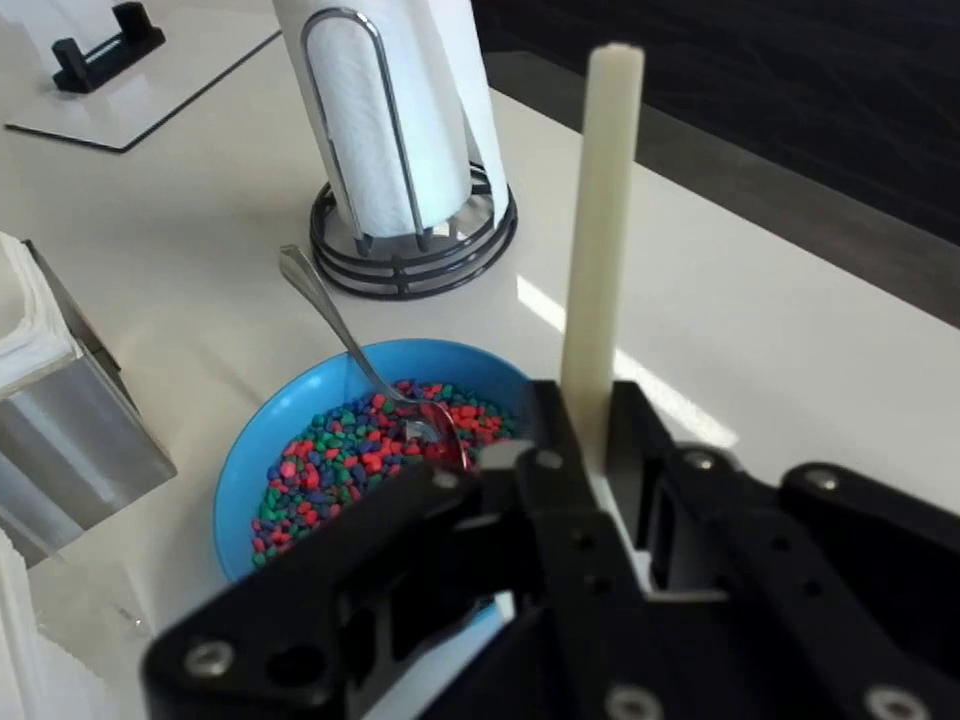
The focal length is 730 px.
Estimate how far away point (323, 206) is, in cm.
57.6
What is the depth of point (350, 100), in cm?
43.1
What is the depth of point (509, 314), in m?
0.511
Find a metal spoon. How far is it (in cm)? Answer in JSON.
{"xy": [437, 428], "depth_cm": 39.5}
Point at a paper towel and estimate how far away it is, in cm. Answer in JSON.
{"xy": [344, 51], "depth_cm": 40.9}
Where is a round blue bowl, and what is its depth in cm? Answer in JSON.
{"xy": [437, 361], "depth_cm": 41.5}
